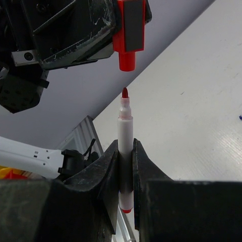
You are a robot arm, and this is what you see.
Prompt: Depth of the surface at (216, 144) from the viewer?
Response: Around 427 millimeters.

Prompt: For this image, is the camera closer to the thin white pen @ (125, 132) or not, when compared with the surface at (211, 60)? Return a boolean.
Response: True

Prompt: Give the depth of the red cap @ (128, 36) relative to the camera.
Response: Around 96 millimeters.

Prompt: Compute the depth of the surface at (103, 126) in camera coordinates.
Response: Around 731 millimeters.

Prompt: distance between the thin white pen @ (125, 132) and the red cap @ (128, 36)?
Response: Around 52 millimeters.

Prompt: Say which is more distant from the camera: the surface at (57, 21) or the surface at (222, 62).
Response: The surface at (222, 62).

